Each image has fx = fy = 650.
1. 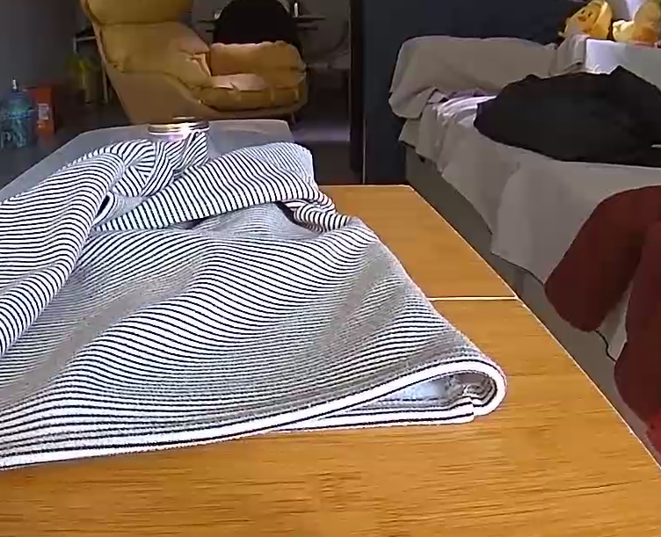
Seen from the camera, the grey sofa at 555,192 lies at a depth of 1.2 metres.
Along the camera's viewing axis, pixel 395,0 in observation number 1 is 2.5 metres out.
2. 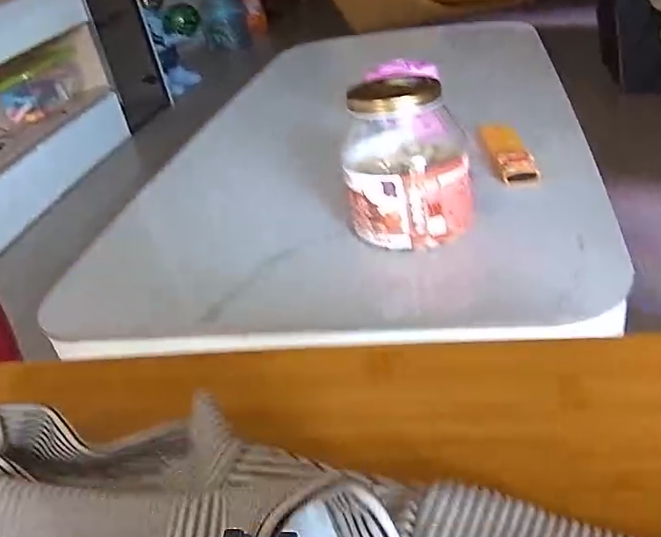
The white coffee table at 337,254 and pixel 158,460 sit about 0.4 metres from each other.
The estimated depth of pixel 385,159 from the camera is 0.6 metres.
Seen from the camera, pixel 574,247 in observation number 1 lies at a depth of 1.0 metres.
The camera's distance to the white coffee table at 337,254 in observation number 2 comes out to 0.6 metres.
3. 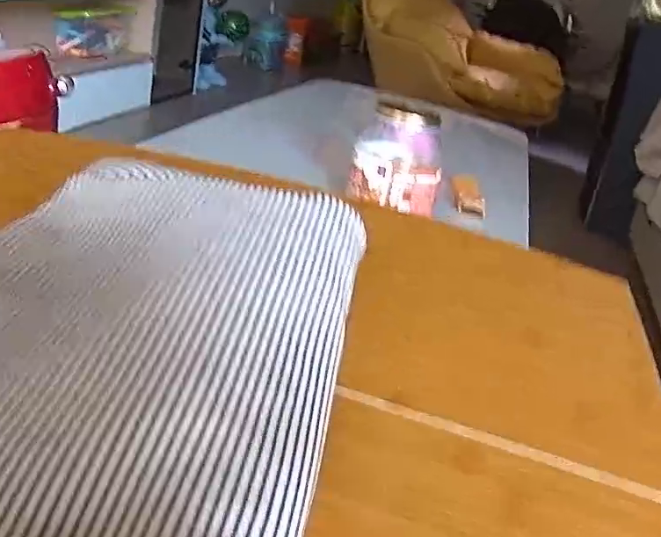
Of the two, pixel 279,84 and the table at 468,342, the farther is pixel 279,84.
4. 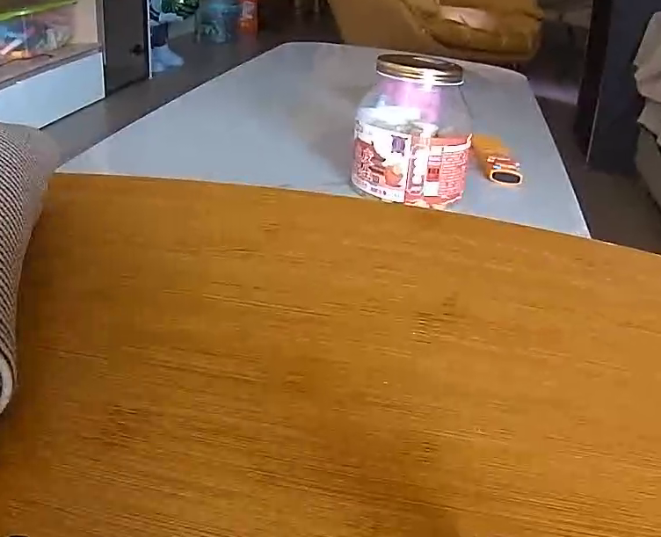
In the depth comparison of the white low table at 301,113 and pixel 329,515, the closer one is pixel 329,515.
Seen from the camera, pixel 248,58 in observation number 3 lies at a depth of 4.3 metres.
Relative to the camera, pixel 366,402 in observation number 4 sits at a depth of 0.2 metres.
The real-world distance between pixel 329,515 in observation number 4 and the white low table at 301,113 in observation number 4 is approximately 0.9 metres.
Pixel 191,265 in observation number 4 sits 0.3 metres from the camera.
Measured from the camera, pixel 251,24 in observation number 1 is 3.9 metres away.
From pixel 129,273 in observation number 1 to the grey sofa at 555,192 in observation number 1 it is 1.0 metres.
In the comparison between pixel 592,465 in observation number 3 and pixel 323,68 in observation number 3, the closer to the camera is pixel 592,465 in observation number 3.
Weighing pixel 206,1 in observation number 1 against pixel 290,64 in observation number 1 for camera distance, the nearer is pixel 290,64 in observation number 1.
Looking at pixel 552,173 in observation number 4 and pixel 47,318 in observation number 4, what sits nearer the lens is pixel 47,318 in observation number 4.
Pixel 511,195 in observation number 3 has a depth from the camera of 1.1 metres.
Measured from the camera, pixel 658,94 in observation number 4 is 1.8 metres away.
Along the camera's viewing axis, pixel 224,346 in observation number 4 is 0.2 metres out.
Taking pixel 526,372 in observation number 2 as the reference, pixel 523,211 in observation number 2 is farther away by 0.4 metres.
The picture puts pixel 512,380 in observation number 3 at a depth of 0.3 metres.
